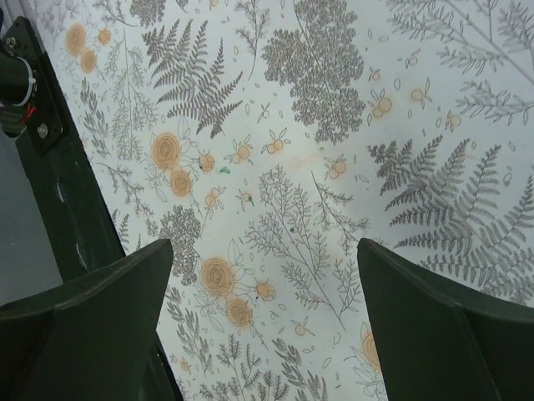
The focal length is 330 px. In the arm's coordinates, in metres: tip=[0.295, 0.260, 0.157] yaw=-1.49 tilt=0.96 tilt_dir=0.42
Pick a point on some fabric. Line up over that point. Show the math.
Fabric: at (262, 134)
Going straight down, the gripper lands at: (338, 228)
Error right in the picture ~ -0.070 m
Error up in the picture ~ 0.086 m
Picture right, in the arm's axes = (cos(yaw), sin(yaw)) = (cos(-1.49), sin(-1.49)) = (0.081, -0.997)
Picture up, in the arm's axes = (-sin(yaw), cos(yaw)) = (0.997, 0.081)
Move = error right * picture right + error up * picture up = -0.070 * (0.081, -0.997) + 0.086 * (0.997, 0.081) = (0.080, 0.077) m
Target = tip + move = (0.295, 0.260) + (0.080, 0.077) = (0.375, 0.337) m
Length of the move = sqrt(0.080**2 + 0.077**2) = 0.111 m
Lined up before the move (within 0.02 m)? 0.111 >= 0.02, so no
